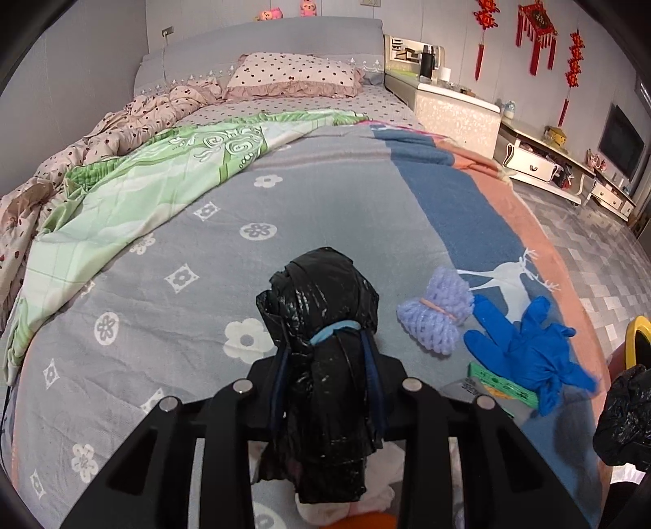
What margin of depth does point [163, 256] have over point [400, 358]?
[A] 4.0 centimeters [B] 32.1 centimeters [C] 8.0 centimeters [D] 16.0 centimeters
C

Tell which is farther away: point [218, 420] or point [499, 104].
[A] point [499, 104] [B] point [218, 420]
A

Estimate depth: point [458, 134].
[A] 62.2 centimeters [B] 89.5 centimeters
B

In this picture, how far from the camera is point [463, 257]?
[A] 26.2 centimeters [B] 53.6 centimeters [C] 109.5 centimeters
A

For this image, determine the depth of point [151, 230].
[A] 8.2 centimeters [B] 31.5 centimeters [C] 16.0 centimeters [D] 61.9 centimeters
B

